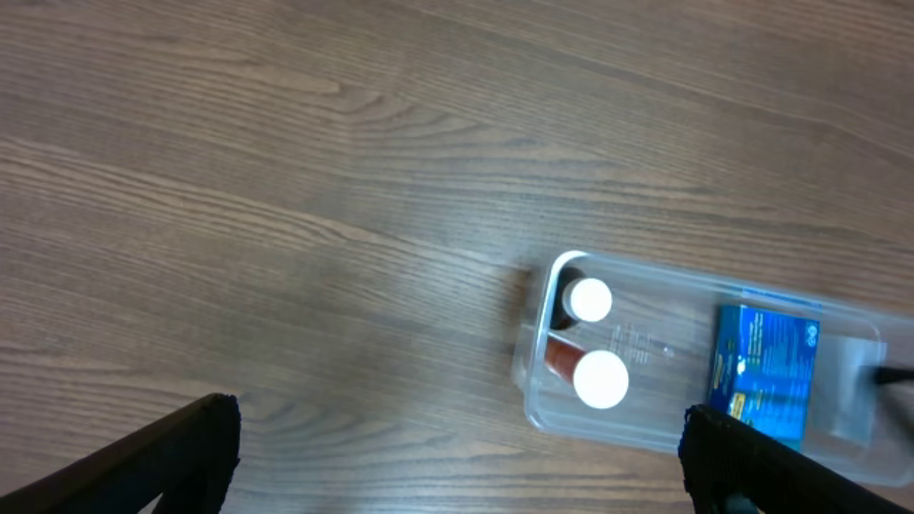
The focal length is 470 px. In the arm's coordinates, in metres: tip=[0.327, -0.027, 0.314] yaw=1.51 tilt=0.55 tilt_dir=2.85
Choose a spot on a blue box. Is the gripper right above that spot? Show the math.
Blue box: pixel (766, 337)
Spot straight below the gripper: (406, 321)
Gap right in the picture: about 0.318 m
Gap up in the picture: about -0.012 m
Picture right, in the arm's axes = (cos(yaw), sin(yaw)) = (cos(1.51), sin(1.51)) = (0.061, 0.998)
Picture up, in the arm's axes = (-sin(yaw), cos(yaw)) = (-0.998, 0.061)
Move = gap right * picture right + gap up * picture up = 0.318 * (0.061, 0.998) + (-0.012) * (-0.998, 0.061) = (0.031, 0.317) m
Goal = tip + move = (0.327, -0.027) + (0.031, 0.317) = (0.358, 0.290) m
Length of the move = sqrt(0.031^2 + 0.317^2) = 0.319 m
Lined up (within 0.02 m)? 0.319 >= 0.02, so no
